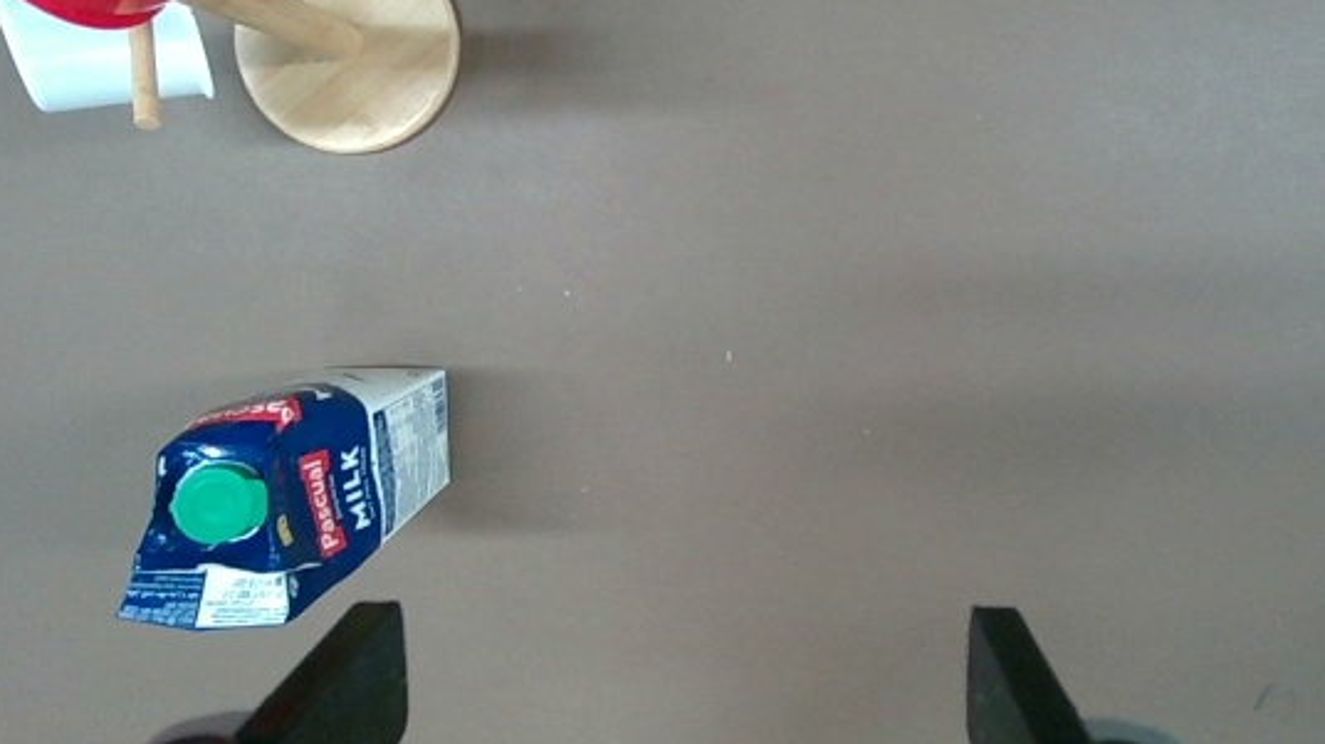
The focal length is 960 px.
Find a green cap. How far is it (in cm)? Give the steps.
Position in the image: (221, 500)
Opposite edges: (170, 514), (266, 490)
Size in the image = √((266 − 170)² + (514 − 490)²) = 99 px
Physical size ≈ 3.7 cm
Depth = focal length × physical size ÷ size in the image = 960 × 3.7 ÷ 99 = 35.9 cm
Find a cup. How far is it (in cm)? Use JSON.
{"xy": [72, 67], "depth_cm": 39.6}
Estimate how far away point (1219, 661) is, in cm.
60.2
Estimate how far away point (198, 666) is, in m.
0.592
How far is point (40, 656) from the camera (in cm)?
58.9
